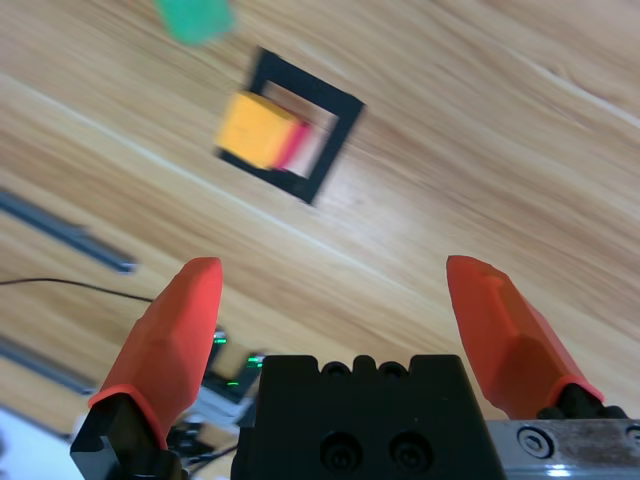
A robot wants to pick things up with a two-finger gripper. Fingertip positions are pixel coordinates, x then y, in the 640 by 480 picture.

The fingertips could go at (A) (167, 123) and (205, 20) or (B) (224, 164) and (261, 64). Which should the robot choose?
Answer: B

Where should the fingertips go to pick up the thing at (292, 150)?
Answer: [[227, 109], [299, 154]]

